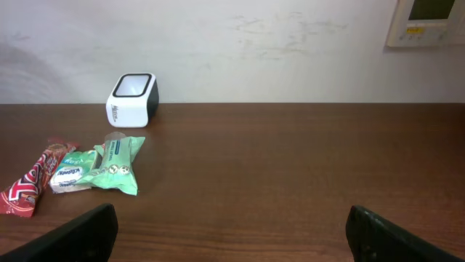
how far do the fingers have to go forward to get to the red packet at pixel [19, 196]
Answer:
17.3 centimeters
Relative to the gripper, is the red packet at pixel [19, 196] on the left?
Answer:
Yes
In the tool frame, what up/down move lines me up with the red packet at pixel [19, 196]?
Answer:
Down: 13.8 centimeters
